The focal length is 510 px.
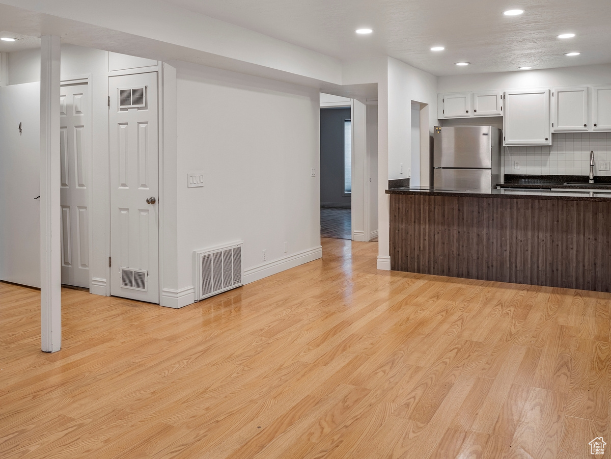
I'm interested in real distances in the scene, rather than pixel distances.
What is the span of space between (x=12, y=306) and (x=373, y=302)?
3.25 metres

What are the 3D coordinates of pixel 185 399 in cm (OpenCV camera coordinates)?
(-65, 92, 277)

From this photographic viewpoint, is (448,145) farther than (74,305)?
Yes

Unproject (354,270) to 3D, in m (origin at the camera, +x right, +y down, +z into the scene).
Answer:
(0.57, 0.49, 6.04)

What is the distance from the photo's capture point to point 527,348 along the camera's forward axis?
3.49 metres

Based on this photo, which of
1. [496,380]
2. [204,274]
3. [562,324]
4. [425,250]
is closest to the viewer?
[496,380]

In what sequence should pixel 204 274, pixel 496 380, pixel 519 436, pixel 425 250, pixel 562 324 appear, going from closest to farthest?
pixel 519 436 < pixel 496 380 < pixel 562 324 < pixel 204 274 < pixel 425 250

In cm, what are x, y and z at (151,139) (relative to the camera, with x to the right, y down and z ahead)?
(-135, -79, 450)

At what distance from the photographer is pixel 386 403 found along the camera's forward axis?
2.72 metres

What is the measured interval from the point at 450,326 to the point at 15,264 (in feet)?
14.4

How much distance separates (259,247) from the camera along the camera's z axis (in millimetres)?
5656

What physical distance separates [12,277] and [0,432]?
3.41m

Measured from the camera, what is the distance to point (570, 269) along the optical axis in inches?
201

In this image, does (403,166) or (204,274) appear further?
(403,166)

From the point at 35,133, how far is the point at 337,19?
3130 mm

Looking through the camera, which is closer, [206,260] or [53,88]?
[53,88]

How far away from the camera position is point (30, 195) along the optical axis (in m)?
5.14

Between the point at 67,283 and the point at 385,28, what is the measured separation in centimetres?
404

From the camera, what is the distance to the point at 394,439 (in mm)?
2357

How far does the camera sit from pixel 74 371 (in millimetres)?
3162

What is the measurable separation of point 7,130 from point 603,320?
584cm

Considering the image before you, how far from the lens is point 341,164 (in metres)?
13.1

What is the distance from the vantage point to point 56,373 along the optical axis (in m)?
3.14
